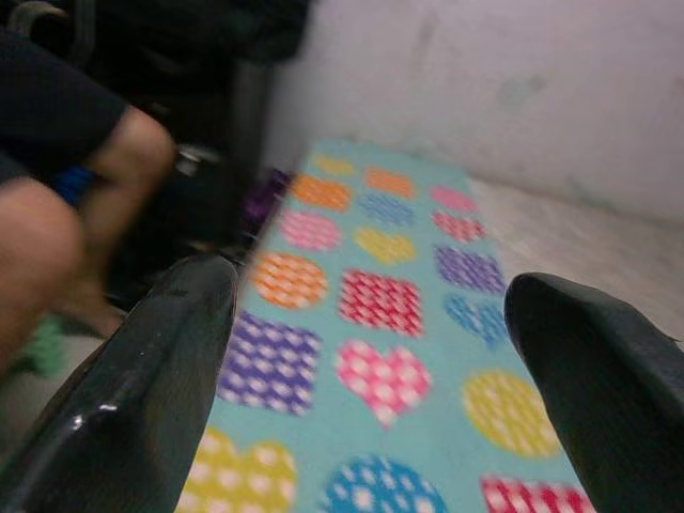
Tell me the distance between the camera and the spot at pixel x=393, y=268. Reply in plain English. The spot at pixel x=393, y=268 sits about 797 mm away.
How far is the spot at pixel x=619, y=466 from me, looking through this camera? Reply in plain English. The spot at pixel x=619, y=466 sits about 66 mm away.
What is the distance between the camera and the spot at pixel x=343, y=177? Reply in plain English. The depth is 1075 mm.
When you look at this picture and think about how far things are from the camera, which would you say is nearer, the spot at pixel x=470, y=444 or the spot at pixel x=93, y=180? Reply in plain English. Going with the spot at pixel x=470, y=444.
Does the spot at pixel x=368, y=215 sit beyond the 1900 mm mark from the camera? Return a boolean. false
